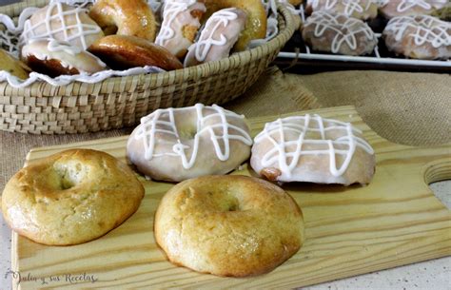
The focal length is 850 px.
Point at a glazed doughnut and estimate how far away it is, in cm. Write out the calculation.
Position in the image: (228, 224)
Edge pixels: (156, 222), (303, 228)
Apparent span = sqrt((303 - 156)^2 + (228 - 222)^2) = 147 px
Physical span: about 8.8 cm
Distance = focal length * physical span / apparent span = 850 * 8.8 / 147 = 50.9 cm
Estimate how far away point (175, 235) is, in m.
0.506
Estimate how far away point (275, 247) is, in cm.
50.2
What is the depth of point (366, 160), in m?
0.572
